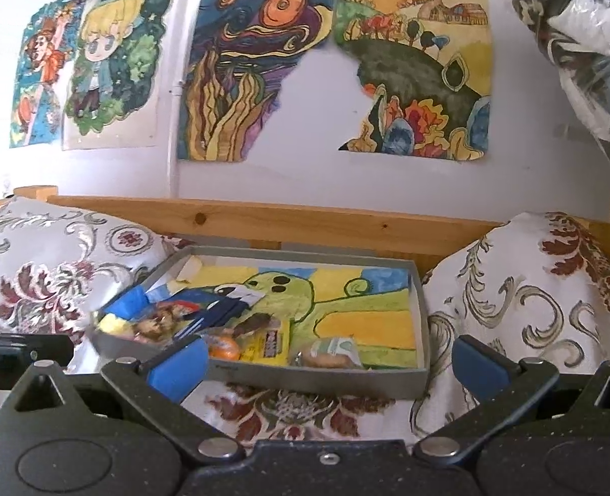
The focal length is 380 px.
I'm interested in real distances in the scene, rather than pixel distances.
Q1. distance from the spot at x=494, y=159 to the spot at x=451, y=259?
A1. 22.4 centimeters.

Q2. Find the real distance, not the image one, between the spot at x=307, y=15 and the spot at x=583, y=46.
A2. 44.3 centimeters.

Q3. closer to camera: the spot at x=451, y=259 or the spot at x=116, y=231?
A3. The spot at x=451, y=259.

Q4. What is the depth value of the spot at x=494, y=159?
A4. 54.9 centimeters.

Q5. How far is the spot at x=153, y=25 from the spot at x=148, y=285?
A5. 51.1 centimeters.

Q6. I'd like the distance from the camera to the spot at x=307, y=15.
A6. 55.9 centimeters.

